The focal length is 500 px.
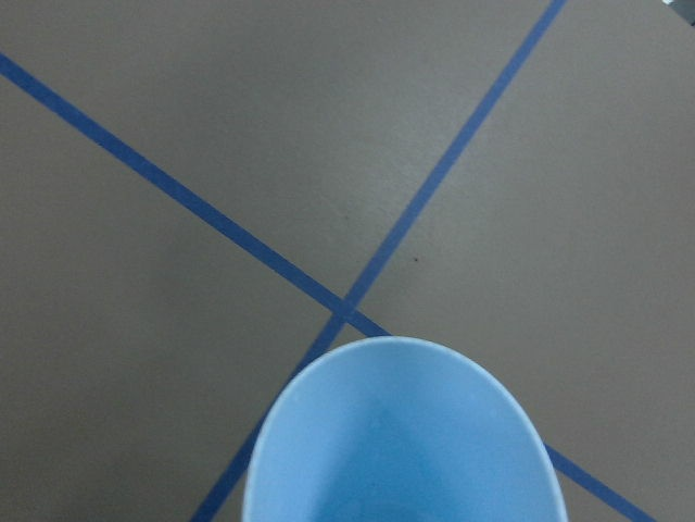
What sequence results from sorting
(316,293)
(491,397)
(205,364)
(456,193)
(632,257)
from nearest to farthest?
(491,397)
(205,364)
(316,293)
(456,193)
(632,257)

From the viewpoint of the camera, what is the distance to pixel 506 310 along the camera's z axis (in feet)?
1.113

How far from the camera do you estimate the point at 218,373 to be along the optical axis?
0.290m

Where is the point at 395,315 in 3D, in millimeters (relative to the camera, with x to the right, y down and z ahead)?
(31, 36, 321)

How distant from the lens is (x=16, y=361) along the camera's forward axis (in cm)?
26.8

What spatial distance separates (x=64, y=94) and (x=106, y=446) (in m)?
0.206

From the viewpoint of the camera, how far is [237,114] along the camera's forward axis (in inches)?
12.69

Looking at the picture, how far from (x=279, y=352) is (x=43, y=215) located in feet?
0.510

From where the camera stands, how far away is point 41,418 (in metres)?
0.265

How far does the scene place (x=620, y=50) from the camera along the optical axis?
0.407 meters

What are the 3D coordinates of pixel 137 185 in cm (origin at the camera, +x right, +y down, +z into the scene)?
(-12.6, -4.4, 30.0)

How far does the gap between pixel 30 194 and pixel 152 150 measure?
0.071 m

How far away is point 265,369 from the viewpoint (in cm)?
29.6

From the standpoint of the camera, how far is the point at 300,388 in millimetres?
151

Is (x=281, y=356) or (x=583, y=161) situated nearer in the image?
(x=281, y=356)

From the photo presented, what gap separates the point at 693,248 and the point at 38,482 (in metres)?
0.463

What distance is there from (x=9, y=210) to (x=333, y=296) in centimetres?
19.2

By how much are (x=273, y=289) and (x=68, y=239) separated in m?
0.119

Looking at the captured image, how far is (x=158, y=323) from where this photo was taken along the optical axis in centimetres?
28.7

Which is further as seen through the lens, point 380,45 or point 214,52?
point 380,45

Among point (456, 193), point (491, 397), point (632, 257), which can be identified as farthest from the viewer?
point (632, 257)

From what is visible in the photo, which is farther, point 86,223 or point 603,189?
point 603,189

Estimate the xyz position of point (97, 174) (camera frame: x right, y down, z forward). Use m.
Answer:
(-0.148, -0.050, 0.296)
